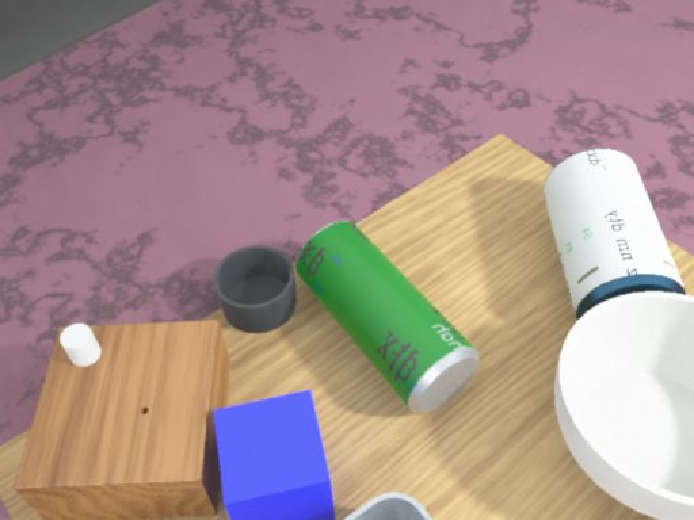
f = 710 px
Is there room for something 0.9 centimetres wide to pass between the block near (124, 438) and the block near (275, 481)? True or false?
False.
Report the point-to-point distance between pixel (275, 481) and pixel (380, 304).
12.5 centimetres.
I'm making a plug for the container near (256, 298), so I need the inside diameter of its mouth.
4.9 centimetres.
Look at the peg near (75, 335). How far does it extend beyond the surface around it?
1.9 centimetres.
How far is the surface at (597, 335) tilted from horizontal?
78 degrees.
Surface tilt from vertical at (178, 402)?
90 degrees.
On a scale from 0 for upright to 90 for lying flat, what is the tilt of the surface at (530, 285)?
90 degrees.
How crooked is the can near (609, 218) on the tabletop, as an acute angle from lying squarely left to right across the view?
90 degrees.
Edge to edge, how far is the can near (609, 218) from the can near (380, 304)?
7.2 centimetres.
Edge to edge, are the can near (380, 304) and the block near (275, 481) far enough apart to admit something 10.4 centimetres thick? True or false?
False.
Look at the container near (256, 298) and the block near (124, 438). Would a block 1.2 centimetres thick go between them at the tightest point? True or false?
True.
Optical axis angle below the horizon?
49 degrees.
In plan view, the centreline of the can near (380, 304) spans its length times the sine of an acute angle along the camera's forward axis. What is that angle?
56 degrees.
